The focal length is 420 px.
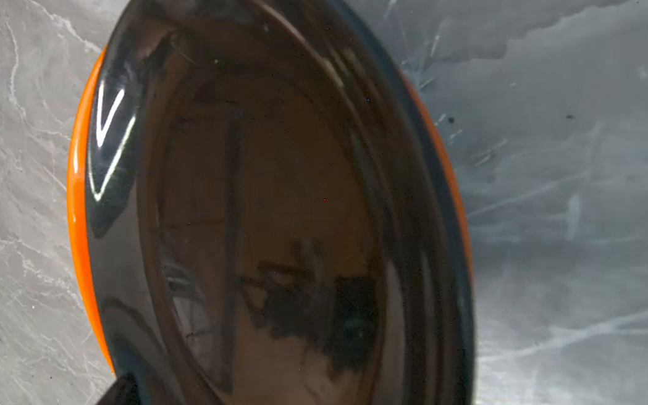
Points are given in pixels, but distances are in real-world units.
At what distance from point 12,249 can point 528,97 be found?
0.27m

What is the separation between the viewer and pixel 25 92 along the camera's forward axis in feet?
0.67

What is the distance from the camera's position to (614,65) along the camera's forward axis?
10.7cm

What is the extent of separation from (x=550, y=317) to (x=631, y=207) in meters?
0.03

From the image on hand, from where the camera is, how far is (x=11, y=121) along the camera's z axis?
0.699ft

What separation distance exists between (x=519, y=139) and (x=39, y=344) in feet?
0.87

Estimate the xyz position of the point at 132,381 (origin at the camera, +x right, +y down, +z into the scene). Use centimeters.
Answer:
(-4.2, 3.6, 8.9)

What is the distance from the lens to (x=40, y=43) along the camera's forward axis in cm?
19.3

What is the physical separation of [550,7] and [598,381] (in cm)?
9.3

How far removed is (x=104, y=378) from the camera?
213mm

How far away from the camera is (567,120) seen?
0.372 ft

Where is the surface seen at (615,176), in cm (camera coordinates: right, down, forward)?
(7.2, -0.7, 11.2)

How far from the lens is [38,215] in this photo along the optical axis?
216mm

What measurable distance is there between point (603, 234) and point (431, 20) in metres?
0.07

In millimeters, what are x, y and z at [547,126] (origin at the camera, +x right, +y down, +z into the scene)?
(58, -19, 115)

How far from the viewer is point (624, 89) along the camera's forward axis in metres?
0.11

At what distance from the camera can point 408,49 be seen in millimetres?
125

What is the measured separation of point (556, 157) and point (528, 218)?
0.02 metres
